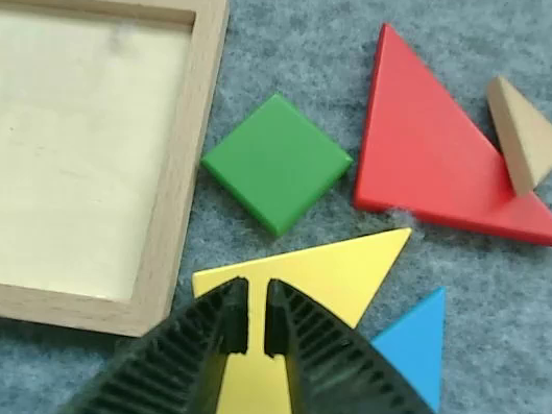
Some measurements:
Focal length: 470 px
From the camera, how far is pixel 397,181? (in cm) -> That's 14.6cm.
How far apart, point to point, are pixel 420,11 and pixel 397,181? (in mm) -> 72mm or so.
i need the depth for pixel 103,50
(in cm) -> That's 16.6cm.
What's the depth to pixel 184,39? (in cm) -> Close to 16.6cm.
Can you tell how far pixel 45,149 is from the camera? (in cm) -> About 15.6cm.
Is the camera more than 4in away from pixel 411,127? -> Yes
